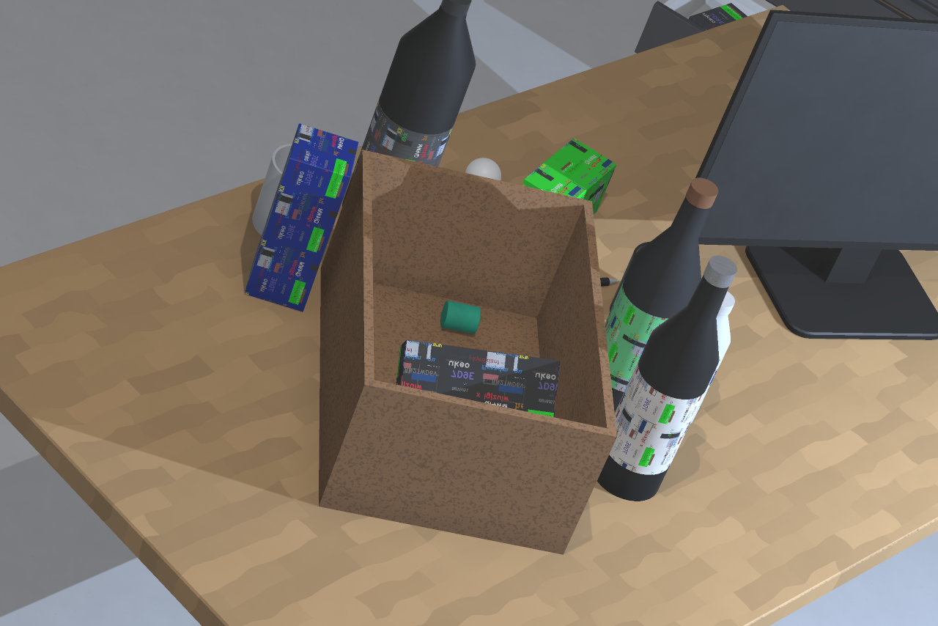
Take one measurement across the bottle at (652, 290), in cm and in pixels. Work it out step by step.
Real size ≈ 6.9 cm
Endpoints: (625, 277), (683, 306)
Size in pixels = √((683 − 625)² + (306 − 277)²) = 65 px
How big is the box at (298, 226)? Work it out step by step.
Real size ≈ 20.1 cm
Endpoints: (274, 302), (330, 133)
Size in pixels = √((330 − 274)² + (302 − 133)²) = 178 px
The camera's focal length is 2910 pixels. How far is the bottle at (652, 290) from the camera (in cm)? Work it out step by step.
Depth = focal length × real size / size in pixels = 2910 × 6.9 / 65 = 308.9 cm
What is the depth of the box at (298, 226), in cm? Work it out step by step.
Depth = focal length × real size / size in pixels = 2910 × 20.1 / 178 = 328.6 cm
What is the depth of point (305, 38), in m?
4.821
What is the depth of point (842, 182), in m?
3.350
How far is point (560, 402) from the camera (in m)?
3.090
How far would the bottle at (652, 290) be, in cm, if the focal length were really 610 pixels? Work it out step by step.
Depth = focal length × real size / size in pixels = 610 × 6.9 / 65 = 64.8 cm
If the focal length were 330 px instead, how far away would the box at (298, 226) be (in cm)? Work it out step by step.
Depth = focal length × real size / size in pixels = 330 × 20.1 / 178 = 37.3 cm
